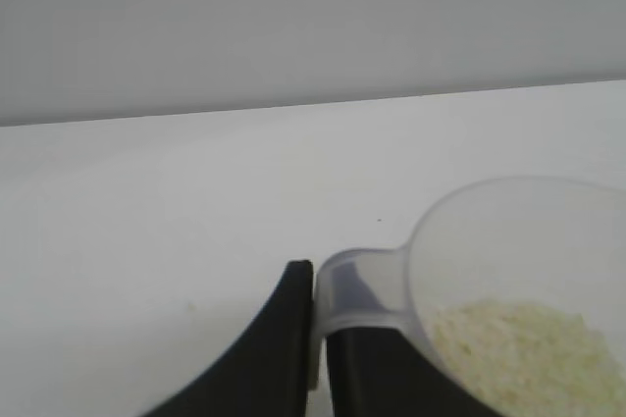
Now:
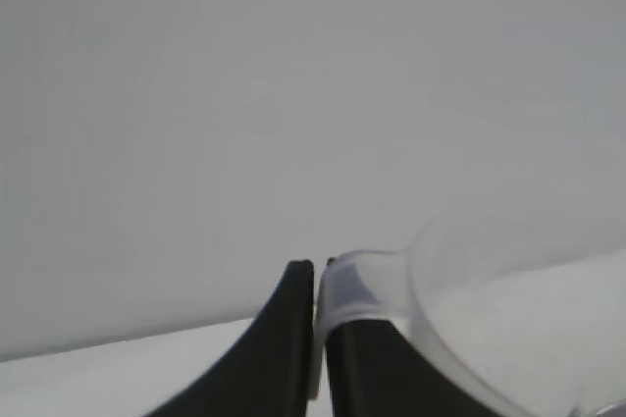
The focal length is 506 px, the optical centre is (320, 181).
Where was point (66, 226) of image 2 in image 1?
out of view
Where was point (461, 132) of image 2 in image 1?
out of view
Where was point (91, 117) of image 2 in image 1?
out of view
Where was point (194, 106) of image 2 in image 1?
out of view
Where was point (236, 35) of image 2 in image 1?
out of view
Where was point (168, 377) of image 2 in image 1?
[359, 130]
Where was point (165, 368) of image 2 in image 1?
[350, 120]
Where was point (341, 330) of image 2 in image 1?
on the gripper
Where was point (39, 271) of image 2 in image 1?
out of view
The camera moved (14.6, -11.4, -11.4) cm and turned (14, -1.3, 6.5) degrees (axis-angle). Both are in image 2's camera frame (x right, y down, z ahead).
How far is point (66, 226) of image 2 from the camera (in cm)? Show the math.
Same point in image 1: out of view, so can't triangulate
Depth by eye ~ 37.8 cm
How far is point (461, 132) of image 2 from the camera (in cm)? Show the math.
Same point in image 1: out of view, so can't triangulate
Depth by eye ~ 40.6 cm
